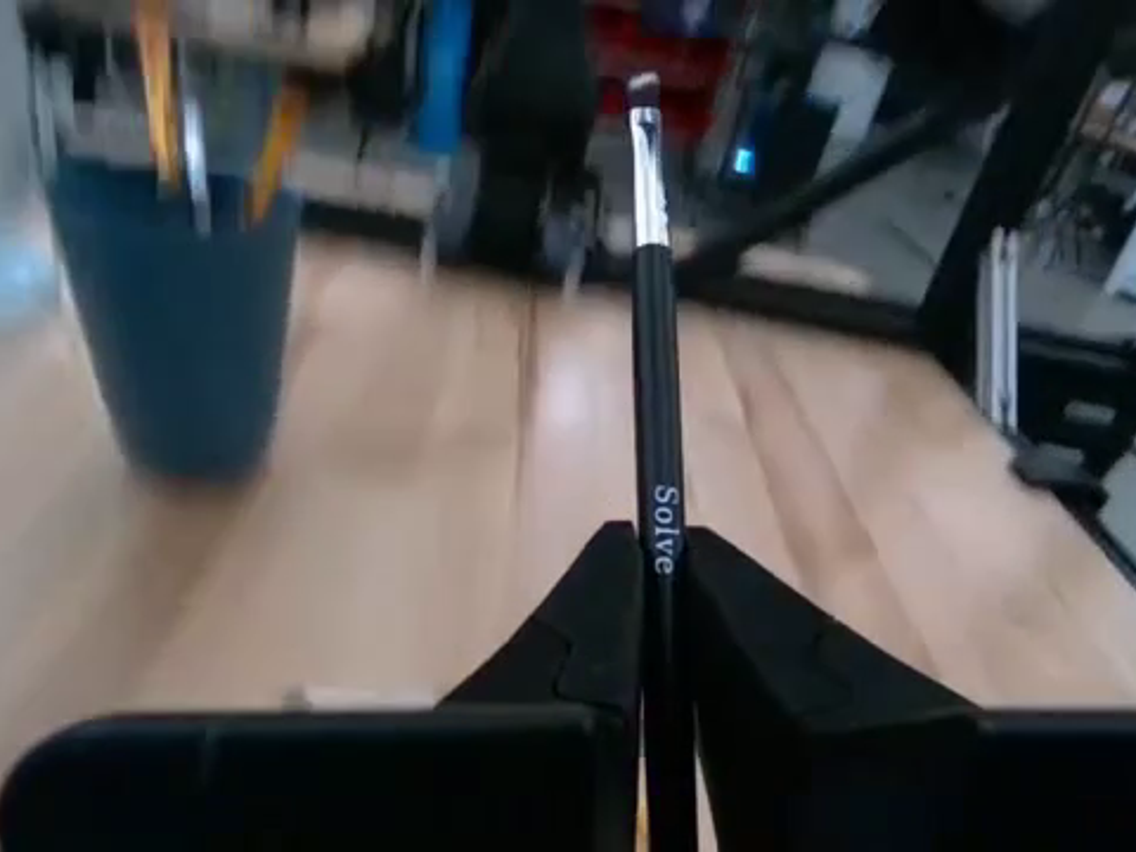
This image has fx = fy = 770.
For this image, determine the depth of the dark blue cup near (183, 294). Roughly is fine.
Answer: The camera is separated from the dark blue cup near (183, 294) by 26 cm.
Longest visible extent of the dark blue cup near (183, 294)? Roughly is fine.
Answer: The actual length of the dark blue cup near (183, 294) is close to 11 cm.
